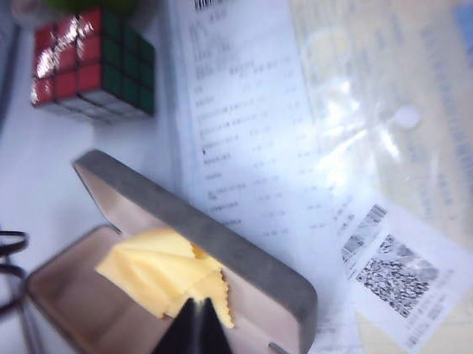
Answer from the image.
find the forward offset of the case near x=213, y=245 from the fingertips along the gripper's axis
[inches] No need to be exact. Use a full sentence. Looking down the gripper's axis, the fingertips are behind the case near x=213, y=245 by 3 inches.
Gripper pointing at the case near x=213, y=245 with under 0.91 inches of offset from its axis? No.
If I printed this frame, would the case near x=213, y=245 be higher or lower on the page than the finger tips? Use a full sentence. In the frame, the case near x=213, y=245 appears higher than the finger tips.
